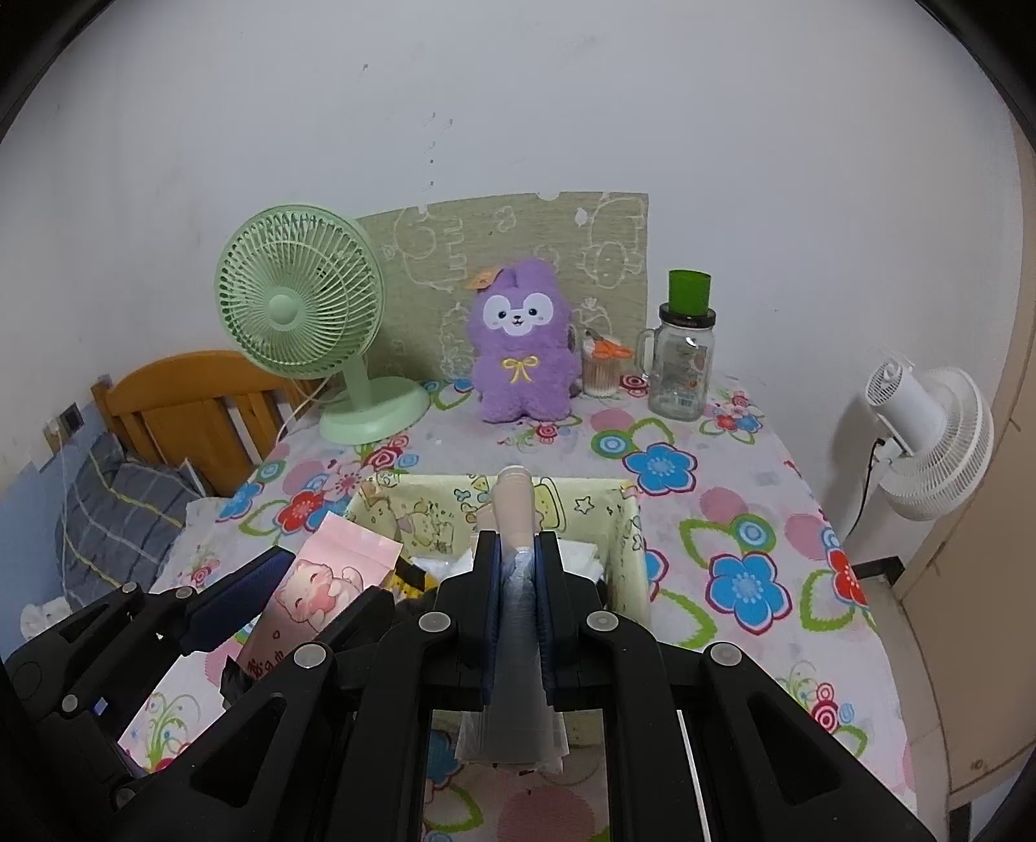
To widen the gap between the purple plush toy and the green lid, which way in the picture should the purple plush toy be slid, left or right? Answer: Left
If a divider were set up midway between the purple plush toy and the green lid, which compartment would the purple plush toy end up in, from the camera's view: left or right? Answer: Left
Which one is the better candidate to be covered up by placing the other over it, the purple plush toy or the green lid? Answer: The green lid
If claim one is that the green lid is narrower than the purple plush toy and claim two is that the green lid is wider than the purple plush toy, which is accurate, claim two or claim one? Answer: Claim one
